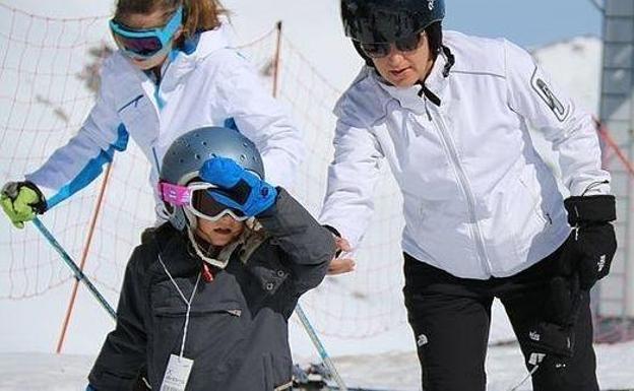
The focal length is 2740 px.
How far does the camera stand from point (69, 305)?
736 inches

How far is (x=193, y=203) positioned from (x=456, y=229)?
4.22 feet

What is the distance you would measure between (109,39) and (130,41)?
17.2 m

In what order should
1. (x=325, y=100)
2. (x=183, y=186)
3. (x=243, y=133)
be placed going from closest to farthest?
(x=183, y=186), (x=243, y=133), (x=325, y=100)

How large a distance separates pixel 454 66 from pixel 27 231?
44.0 feet

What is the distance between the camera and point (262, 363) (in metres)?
6.88

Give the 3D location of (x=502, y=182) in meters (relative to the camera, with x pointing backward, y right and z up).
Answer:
(-7.87, 0.53, 0.04)

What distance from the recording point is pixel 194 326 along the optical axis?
6931mm

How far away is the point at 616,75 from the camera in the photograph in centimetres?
1958

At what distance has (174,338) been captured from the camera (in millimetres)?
6956

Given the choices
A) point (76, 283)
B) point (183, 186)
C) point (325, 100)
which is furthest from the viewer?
point (325, 100)

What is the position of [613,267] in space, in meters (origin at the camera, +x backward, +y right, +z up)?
(-19.27, 2.09, -0.51)

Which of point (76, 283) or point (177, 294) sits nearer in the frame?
point (177, 294)

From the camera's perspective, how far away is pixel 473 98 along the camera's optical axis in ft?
25.4

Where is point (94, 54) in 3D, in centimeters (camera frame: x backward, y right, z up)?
(-2499, -203, 129)

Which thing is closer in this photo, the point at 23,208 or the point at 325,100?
the point at 23,208

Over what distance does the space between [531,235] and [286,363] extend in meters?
1.27

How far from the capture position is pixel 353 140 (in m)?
7.85

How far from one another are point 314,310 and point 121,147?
10803 millimetres

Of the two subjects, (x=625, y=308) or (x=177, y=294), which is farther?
(x=625, y=308)

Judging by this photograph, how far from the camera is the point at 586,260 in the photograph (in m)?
7.64

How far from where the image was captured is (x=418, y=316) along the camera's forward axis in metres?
8.19

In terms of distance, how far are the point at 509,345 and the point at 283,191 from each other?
10.5m
